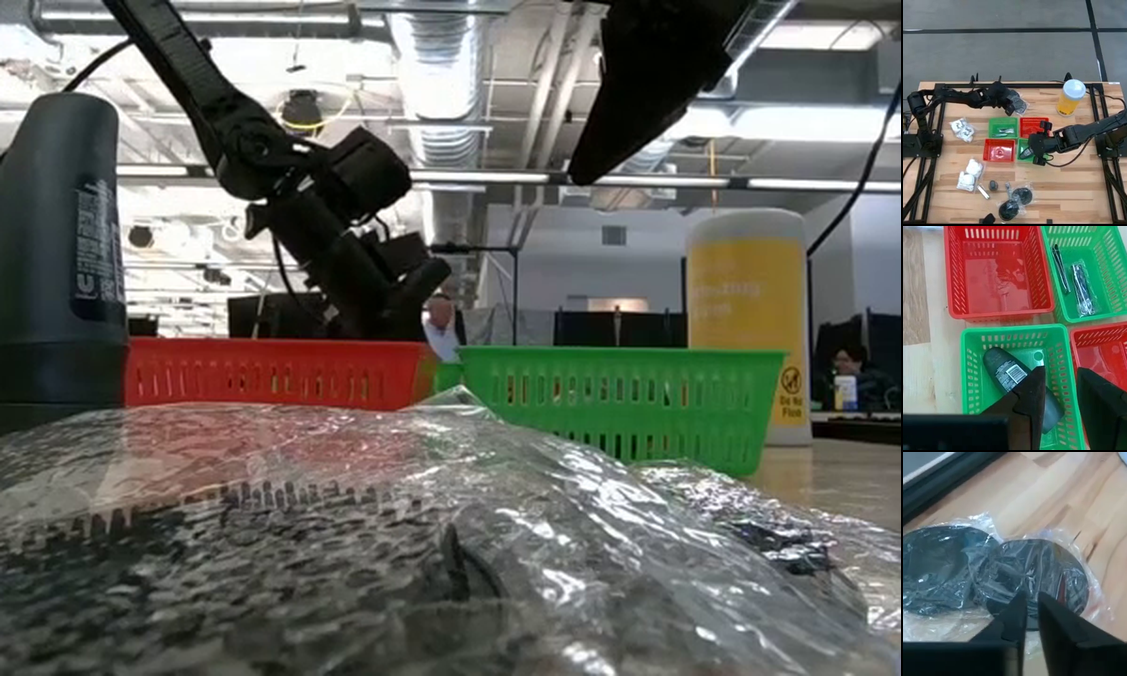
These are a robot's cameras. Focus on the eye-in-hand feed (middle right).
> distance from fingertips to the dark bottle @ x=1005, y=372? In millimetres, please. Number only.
128
